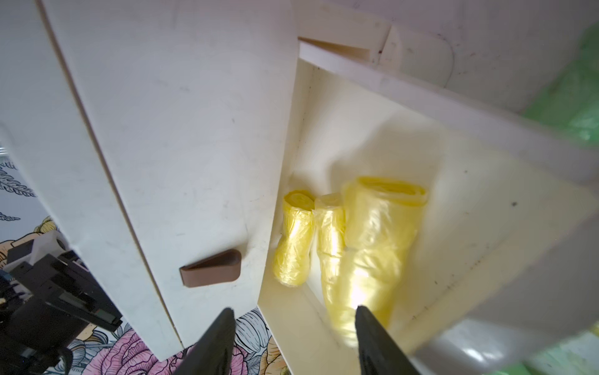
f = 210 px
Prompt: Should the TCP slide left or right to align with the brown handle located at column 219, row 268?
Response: Hmm, left.

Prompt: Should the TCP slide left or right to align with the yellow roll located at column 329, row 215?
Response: Hmm, right.

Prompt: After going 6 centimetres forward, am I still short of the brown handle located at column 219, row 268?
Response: no

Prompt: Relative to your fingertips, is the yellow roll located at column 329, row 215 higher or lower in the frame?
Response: In the frame, the yellow roll located at column 329, row 215 appears higher than the fingertips.

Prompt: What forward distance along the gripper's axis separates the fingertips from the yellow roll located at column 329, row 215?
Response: Something like 0.064 metres.

